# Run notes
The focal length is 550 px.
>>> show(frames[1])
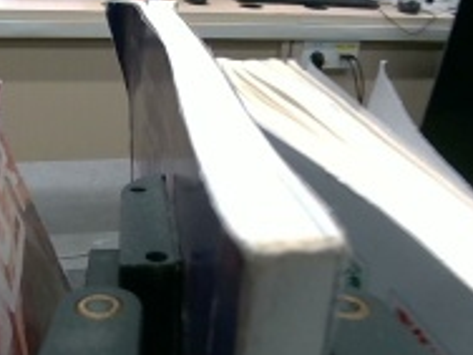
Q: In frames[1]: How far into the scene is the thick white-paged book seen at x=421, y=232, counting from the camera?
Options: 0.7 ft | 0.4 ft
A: 0.4 ft
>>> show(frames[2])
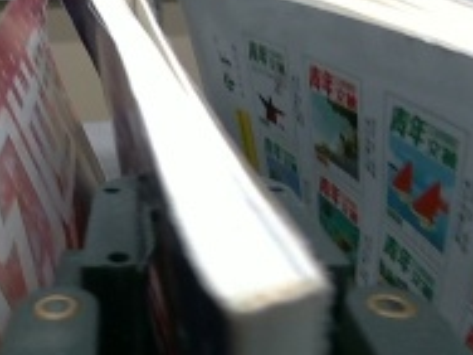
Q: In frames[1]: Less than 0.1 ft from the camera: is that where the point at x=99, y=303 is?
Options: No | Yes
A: No
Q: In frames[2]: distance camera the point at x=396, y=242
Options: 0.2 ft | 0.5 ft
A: 0.5 ft
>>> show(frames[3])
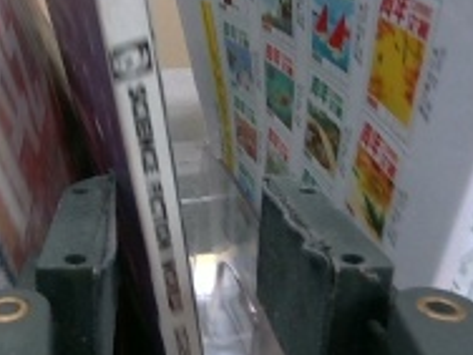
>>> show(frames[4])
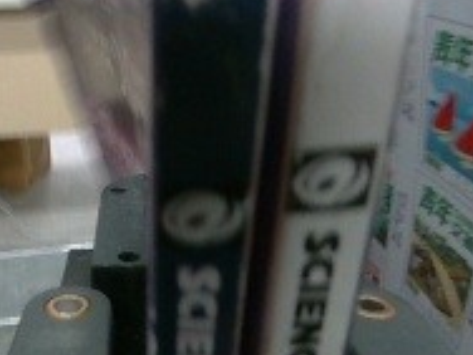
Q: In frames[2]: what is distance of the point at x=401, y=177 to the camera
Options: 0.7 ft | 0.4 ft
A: 0.4 ft
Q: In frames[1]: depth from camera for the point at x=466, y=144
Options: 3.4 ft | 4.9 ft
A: 4.9 ft
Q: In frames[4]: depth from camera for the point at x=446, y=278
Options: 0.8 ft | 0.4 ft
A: 0.4 ft
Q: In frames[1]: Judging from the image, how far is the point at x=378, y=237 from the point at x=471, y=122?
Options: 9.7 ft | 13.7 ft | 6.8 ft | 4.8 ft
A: 4.8 ft
